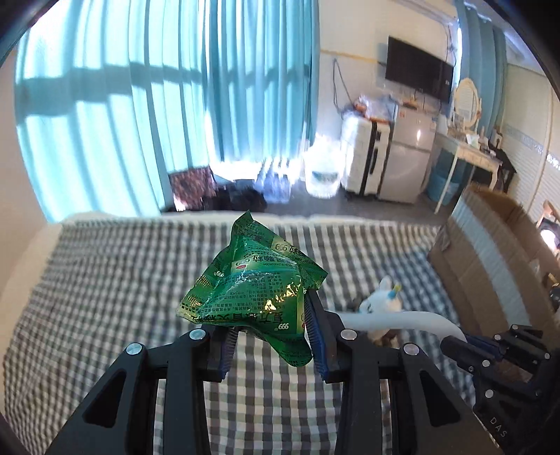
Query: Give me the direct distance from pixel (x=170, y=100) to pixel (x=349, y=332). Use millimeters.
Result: ~1531 millimeters
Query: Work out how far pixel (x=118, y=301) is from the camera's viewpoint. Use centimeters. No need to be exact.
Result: Roughly 24 centimeters from the viewpoint.
